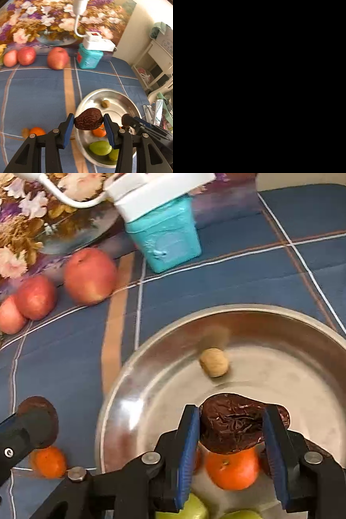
1. Is the small brown nut seen at (215, 362) farther from the camera than the bowl seen at (310, 330), or is it the other way around?
the small brown nut
2. Range to the spot at (305, 497)? Roughly is fine.
6 cm
3. If I'm looking through this camera, how far away is the spot at (166, 458)? Roughly is fine.
8 cm
4. How far does the camera sit from the spot at (205, 269)? Roughly is fine.
29 cm
5. Does the spot at (47, 297) lie beyond 10 cm of the camera?
yes
6. How far does the camera sit from the spot at (102, 233)? Roughly is fine.
35 cm
